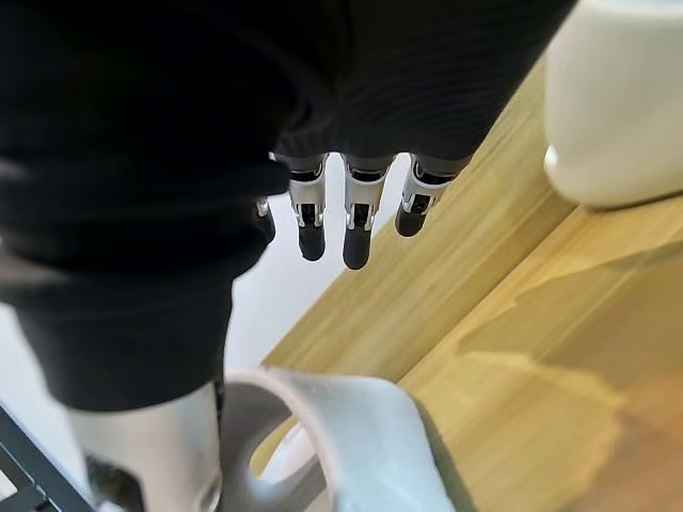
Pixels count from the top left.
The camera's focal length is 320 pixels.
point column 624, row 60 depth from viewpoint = 103 millimetres.
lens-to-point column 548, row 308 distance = 146 millimetres.
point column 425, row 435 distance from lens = 129 millimetres.
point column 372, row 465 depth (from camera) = 97 millimetres.
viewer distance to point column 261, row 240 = 61 millimetres.
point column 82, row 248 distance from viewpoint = 44 millimetres.
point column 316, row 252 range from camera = 163 millimetres.
